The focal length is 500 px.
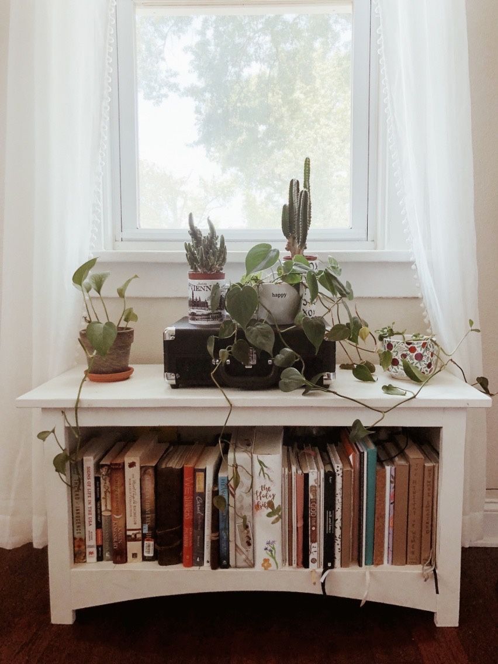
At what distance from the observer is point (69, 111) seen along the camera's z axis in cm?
126

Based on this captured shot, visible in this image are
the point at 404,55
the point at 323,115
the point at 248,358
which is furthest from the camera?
the point at 323,115

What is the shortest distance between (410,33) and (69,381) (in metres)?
1.19

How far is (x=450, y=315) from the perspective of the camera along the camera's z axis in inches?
49.5

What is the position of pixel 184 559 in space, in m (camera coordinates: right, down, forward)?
(-0.14, 0.51, 1.12)

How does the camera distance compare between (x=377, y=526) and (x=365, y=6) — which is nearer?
(x=377, y=526)

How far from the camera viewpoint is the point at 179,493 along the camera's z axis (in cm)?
113

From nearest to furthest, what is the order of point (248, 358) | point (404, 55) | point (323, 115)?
point (248, 358), point (404, 55), point (323, 115)

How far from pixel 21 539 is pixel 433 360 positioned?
1.19 meters

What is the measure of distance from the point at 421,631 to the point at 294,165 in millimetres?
1244

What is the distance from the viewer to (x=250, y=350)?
1.07 metres

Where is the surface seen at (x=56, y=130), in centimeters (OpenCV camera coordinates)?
(-48, -51, 126)

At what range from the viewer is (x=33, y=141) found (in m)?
1.28

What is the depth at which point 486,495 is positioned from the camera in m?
1.45

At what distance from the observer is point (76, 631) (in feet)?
3.62

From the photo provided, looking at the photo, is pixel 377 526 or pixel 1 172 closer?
pixel 377 526

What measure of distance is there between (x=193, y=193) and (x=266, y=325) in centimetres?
69

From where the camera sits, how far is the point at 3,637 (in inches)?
42.4

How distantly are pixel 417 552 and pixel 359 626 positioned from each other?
209mm

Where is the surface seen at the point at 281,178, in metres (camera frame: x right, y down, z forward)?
(0.10, -0.46, 1.51)

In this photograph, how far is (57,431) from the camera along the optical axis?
42.9 inches

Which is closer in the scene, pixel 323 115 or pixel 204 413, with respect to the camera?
pixel 204 413

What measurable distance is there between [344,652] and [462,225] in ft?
3.29
